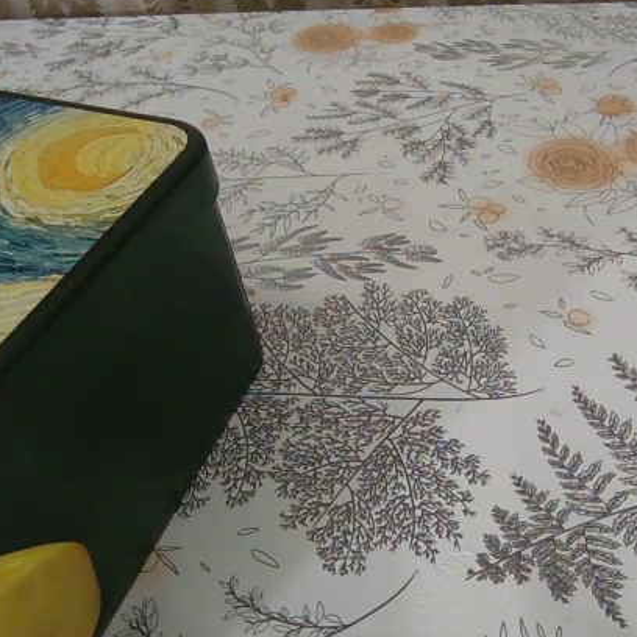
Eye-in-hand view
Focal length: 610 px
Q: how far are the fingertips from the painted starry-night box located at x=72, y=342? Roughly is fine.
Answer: I estimate 3 inches.
